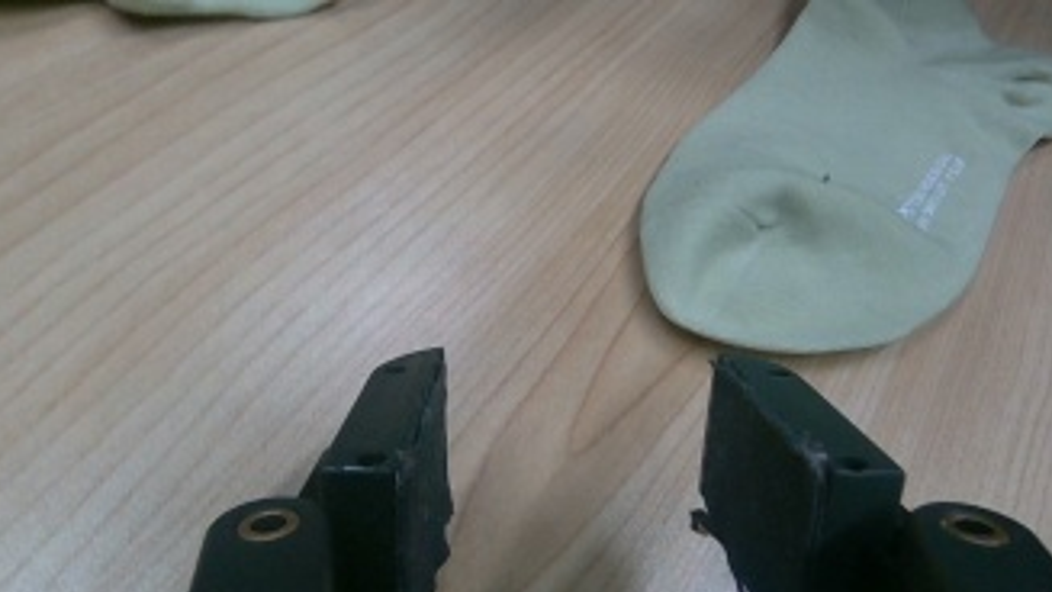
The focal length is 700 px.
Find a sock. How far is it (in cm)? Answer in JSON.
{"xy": [825, 194], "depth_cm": 15.7}
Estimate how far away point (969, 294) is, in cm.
17.1
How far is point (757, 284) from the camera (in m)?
0.153
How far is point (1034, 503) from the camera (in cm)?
14.0
